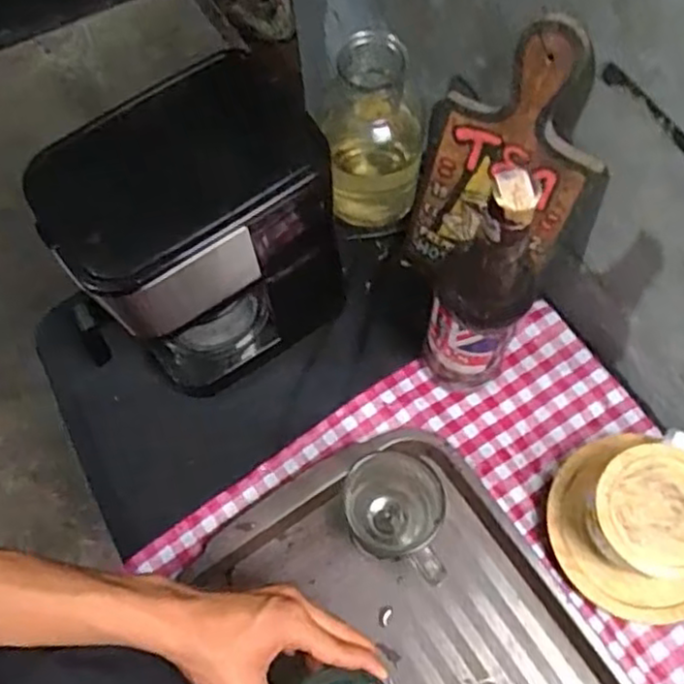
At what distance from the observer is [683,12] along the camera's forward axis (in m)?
0.419

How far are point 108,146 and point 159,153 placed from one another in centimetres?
3.9

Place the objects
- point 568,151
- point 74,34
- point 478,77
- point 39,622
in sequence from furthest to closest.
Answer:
point 74,34 → point 478,77 → point 568,151 → point 39,622

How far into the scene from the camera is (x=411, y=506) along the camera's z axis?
57.8 cm

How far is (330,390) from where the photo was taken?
68.2cm

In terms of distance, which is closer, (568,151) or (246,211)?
(246,211)

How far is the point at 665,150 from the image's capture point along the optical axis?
19.16 inches

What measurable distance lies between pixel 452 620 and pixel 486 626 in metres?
0.029

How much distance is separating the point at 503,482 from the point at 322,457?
0.167 m

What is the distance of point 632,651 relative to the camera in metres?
0.582

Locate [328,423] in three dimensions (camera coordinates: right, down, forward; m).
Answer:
(-0.012, 0.078, 0.657)

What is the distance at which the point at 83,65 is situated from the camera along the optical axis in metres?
1.531

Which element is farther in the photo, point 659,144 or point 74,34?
point 74,34

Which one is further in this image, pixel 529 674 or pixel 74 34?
pixel 74 34

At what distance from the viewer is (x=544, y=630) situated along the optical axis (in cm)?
59.0

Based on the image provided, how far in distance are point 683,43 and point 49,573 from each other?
0.499m

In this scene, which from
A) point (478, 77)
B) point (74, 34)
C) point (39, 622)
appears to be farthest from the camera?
point (74, 34)

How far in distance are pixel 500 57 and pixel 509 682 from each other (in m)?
0.529

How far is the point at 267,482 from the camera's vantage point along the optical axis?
2.115 ft

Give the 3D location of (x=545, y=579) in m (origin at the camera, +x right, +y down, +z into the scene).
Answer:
(0.176, 0.205, 0.599)

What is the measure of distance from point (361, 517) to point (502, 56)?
1.345 ft

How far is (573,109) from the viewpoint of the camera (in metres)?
0.541

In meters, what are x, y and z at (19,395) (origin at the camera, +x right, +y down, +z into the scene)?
(-0.620, 0.103, 1.335)
